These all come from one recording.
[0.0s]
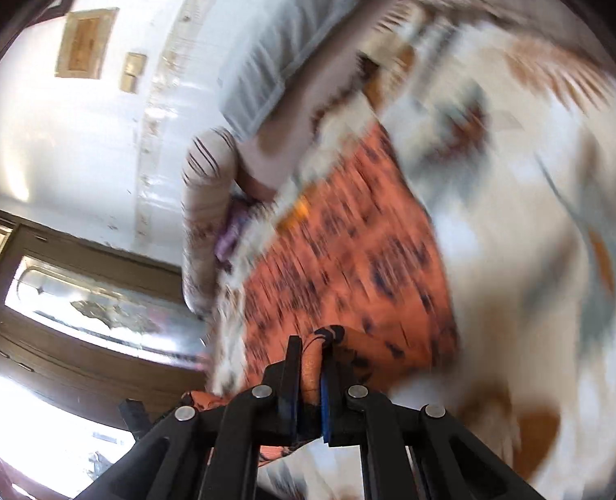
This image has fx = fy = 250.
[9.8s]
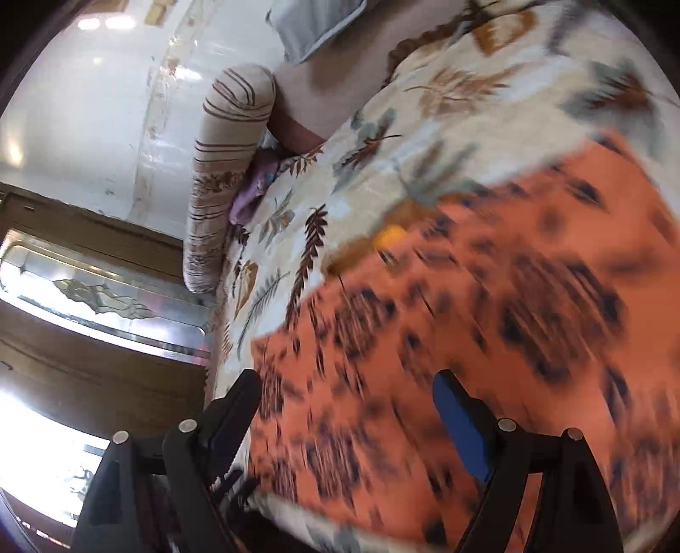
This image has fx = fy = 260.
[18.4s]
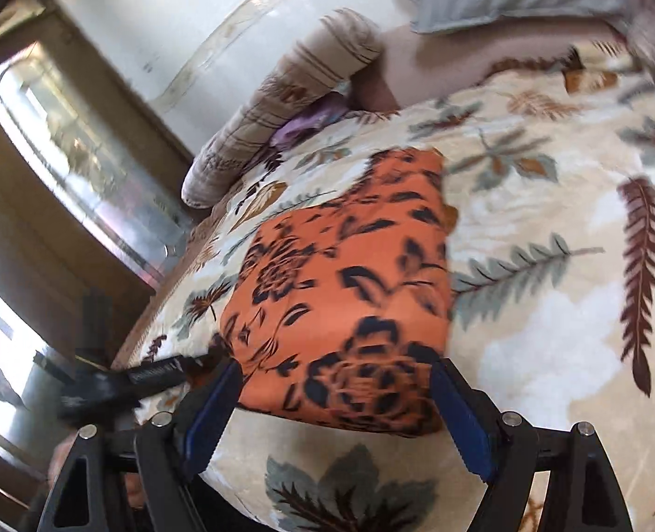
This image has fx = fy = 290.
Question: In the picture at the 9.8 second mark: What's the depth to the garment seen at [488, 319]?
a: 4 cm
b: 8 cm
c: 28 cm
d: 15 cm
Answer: d

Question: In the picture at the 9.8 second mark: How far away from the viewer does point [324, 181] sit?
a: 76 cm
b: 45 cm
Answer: b

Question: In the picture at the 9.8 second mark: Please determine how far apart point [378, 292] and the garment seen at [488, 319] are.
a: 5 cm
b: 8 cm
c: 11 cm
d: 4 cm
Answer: c

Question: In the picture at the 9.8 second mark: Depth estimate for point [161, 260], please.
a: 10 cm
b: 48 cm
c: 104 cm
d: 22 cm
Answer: c

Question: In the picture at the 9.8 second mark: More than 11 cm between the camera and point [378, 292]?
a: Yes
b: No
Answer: a

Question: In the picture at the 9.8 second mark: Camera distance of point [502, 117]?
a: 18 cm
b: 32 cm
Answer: a

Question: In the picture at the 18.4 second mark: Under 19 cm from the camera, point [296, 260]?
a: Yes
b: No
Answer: b

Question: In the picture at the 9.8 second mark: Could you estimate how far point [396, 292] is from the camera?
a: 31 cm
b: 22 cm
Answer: b

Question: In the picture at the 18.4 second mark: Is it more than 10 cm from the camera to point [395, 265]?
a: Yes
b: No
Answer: a

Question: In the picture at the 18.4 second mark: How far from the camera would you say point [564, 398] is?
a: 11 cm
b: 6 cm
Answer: a

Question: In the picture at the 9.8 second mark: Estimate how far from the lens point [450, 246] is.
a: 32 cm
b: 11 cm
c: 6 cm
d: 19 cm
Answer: d

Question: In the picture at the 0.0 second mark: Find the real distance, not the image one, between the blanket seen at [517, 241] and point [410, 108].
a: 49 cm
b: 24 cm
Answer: b

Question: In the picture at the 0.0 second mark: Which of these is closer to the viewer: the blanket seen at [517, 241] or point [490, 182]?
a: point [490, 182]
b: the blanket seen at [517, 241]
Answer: b

